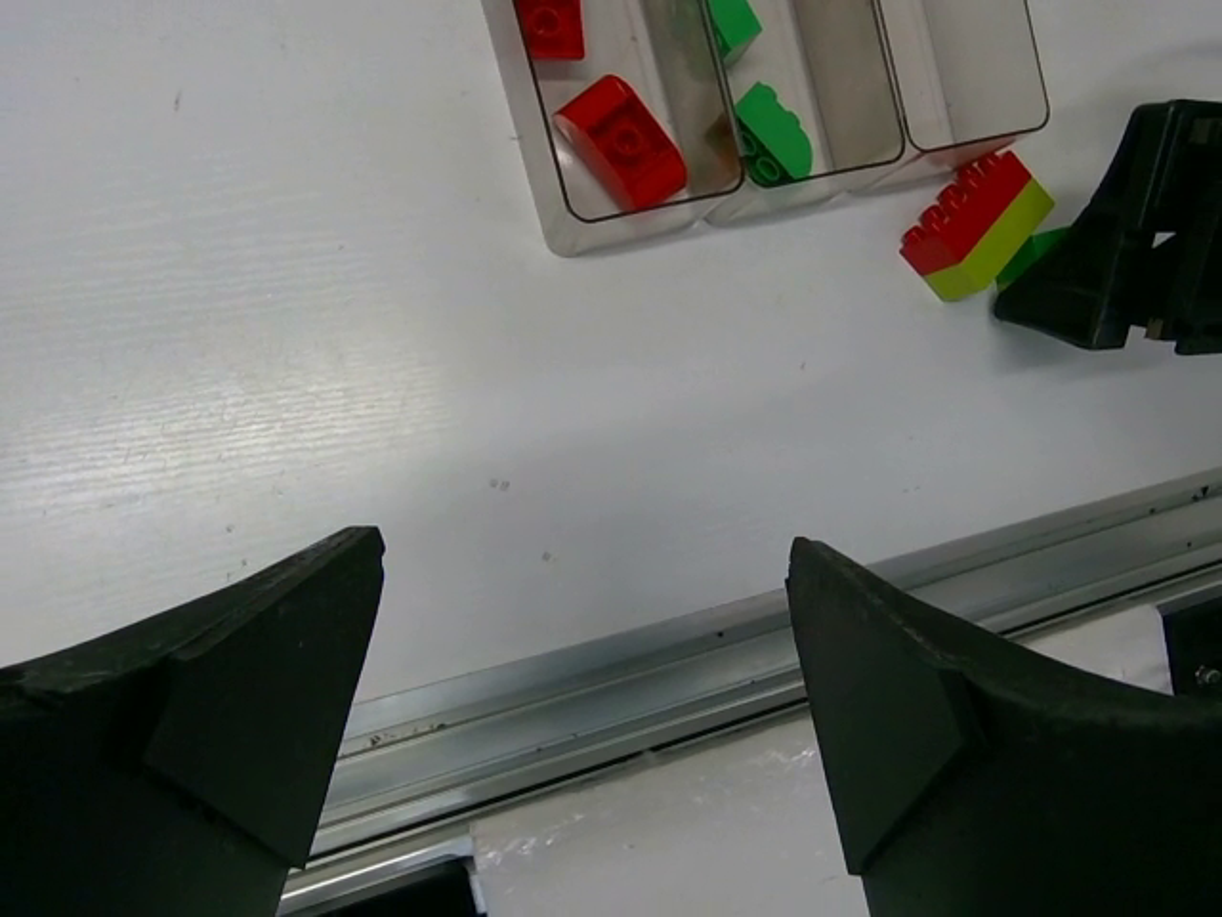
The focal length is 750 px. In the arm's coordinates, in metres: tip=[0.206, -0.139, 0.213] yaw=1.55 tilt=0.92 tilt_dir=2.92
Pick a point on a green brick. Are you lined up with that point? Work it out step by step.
Green brick: pixel (1037, 247)
Spot straight below the gripper: (487, 507)
Error right in the picture ~ 0.272 m
Error up in the picture ~ 0.132 m
Picture right, in the arm's axes = (cos(yaw), sin(yaw)) = (cos(1.55), sin(1.55)) = (0.021, 1.000)
Picture up, in the arm's axes = (-sin(yaw), cos(yaw)) = (-1.000, 0.021)
Move = error right * picture right + error up * picture up = 0.272 * (0.021, 1.000) + 0.132 * (-1.000, 0.021) = (-0.126, 0.275) m
Target = tip + move = (0.206, -0.139) + (-0.126, 0.275) = (0.080, 0.136) m
Length of the move = sqrt((-0.126)**2 + 0.275**2) = 0.302 m
Lined up (within 0.02 m)? 0.302 >= 0.02, so no
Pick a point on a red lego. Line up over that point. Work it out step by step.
Red lego: pixel (608, 125)
Spot straight below the gripper: (487, 507)
Error right in the picture ~ 0.049 m
Error up in the picture ~ 0.170 m
Picture right, in the arm's axes = (cos(yaw), sin(yaw)) = (cos(1.55), sin(1.55)) = (0.021, 1.000)
Picture up, in the arm's axes = (-sin(yaw), cos(yaw)) = (-1.000, 0.021)
Move = error right * picture right + error up * picture up = 0.049 * (0.021, 1.000) + 0.170 * (-1.000, 0.021) = (-0.169, 0.053) m
Target = tip + move = (0.206, -0.139) + (-0.169, 0.053) = (0.037, -0.086) m
Length of the move = sqrt((-0.169)**2 + 0.053**2) = 0.177 m
Lined up already (within 0.02 m)? 0.177 >= 0.02, so no
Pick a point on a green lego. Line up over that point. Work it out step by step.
Green lego: pixel (778, 151)
Spot straight below the gripper: (487, 507)
Error right in the picture ~ 0.127 m
Error up in the picture ~ 0.163 m
Picture right, in the arm's axes = (cos(yaw), sin(yaw)) = (cos(1.55), sin(1.55)) = (0.021, 1.000)
Picture up, in the arm's axes = (-sin(yaw), cos(yaw)) = (-1.000, 0.021)
Move = error right * picture right + error up * picture up = 0.127 * (0.021, 1.000) + 0.163 * (-1.000, 0.021) = (-0.160, 0.130) m
Target = tip + move = (0.206, -0.139) + (-0.160, 0.130) = (0.046, -0.009) m
Length of the move = sqrt((-0.160)**2 + 0.130**2) = 0.206 m
Lined up already (within 0.02 m)? 0.206 >= 0.02, so no
